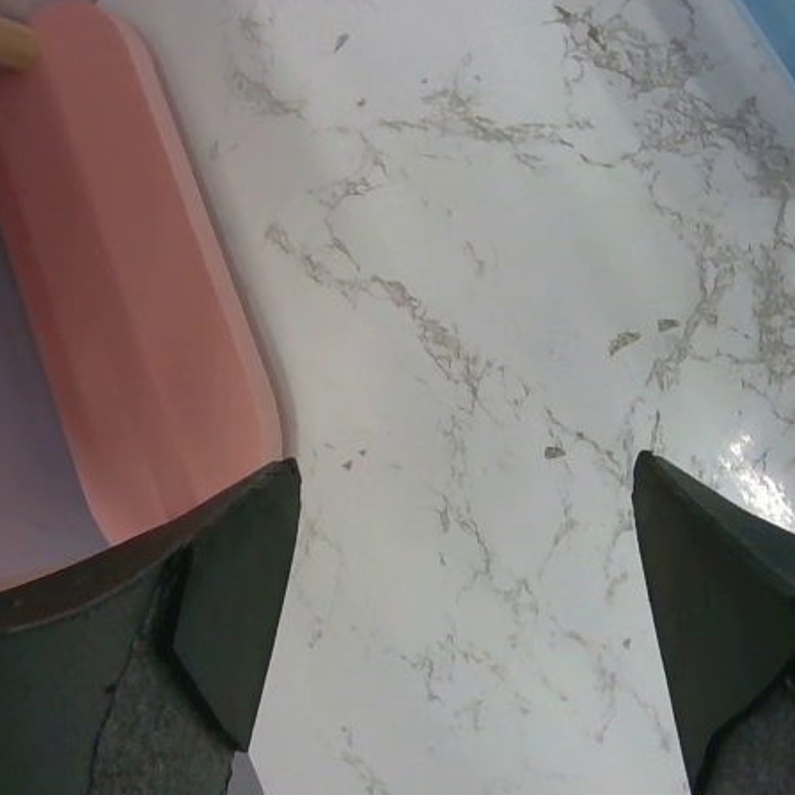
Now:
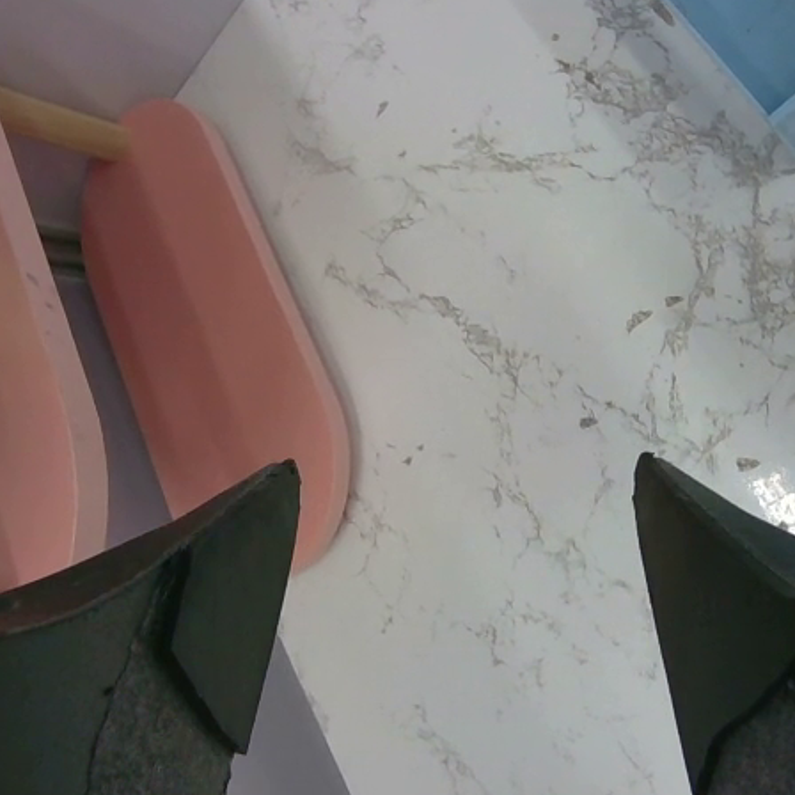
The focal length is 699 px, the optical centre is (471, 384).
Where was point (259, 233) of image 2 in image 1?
[190, 181]
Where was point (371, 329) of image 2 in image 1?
[314, 309]
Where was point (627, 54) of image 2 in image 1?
[642, 8]
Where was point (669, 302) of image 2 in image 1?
[663, 326]
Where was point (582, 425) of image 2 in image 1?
[548, 454]
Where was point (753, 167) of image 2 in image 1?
[782, 174]
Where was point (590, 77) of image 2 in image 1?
[594, 33]
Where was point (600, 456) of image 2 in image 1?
[565, 493]
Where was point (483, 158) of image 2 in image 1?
[457, 120]
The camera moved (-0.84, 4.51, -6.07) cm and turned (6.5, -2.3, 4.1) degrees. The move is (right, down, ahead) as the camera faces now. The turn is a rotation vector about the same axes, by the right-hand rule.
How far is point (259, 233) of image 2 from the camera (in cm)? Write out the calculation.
In image 1: (190, 181)
Lens distortion: small
With the camera's turn undone = (190, 181) rotated by (-6.5, 2.3, -4.1) degrees = (218, 286)
Disparity in y = 286 - 233 = 53 px
Pixels from centre = 286 - 384 = -98 px
Depth = (focal length × move down - pixels from centre × move ahead) / disparity = (699 × 4.51 - (-98) × (-6.07)) / 53 = (3152.49 - 594.86) / 53 = 2557.63 / 53 = 48.3 cm
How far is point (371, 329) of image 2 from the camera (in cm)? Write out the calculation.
In image 1: (314, 309)
Lens distortion: small
With the camera's turn undone = (314, 309) rotated by (-6.5, 2.3, -4.1) degrees = (342, 399)
Disparity in y = 399 - 329 = 70 px
Pixels from centre = 399 - 384 = 15 px
Depth = (focal length × move down - pixels from centre × move ahead) / disparity = (699 × 4.51 - 15 × (-6.07)) / 70 = (3152.49 - (-91.05)) / 70 = 3243.54 / 70 = 46.3 cm
